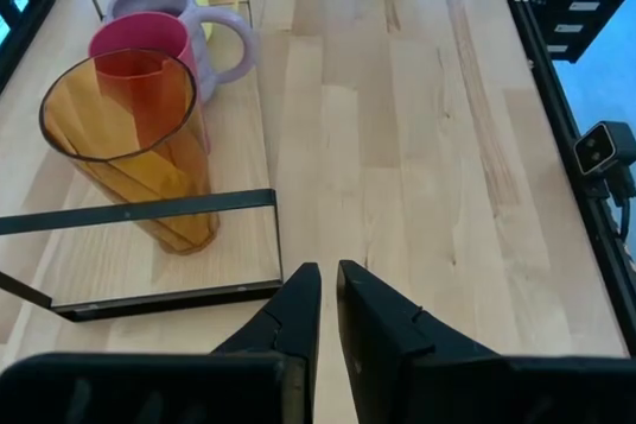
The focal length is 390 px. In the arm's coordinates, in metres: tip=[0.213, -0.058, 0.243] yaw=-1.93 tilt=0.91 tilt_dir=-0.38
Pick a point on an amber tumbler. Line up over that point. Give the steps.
Amber tumbler: pixel (120, 111)
Where the gripper would land: (291, 399)
Gap right in the image ≈ -0.121 m
Gap up in the image ≈ 0.160 m
Image right, in the arm's axes = (cos(yaw), sin(yaw)) = (cos(-1.93), sin(-1.93)) = (-0.352, -0.936)
Image up, in the arm's axes = (-sin(yaw), cos(yaw)) = (0.936, -0.352)
Move = gap right * image right + gap up * image up = -0.121 * (-0.352, -0.936) + 0.160 * (0.936, -0.352) = (0.192, 0.057) m
New position = tip + move = (0.213, -0.058) + (0.192, 0.057) = (0.405, -0.001) m
Length of the move = sqrt(0.192^2 + 0.057^2) = 0.200 m
Already lined up (within 0.02 m)? 0.200 >= 0.02, so no
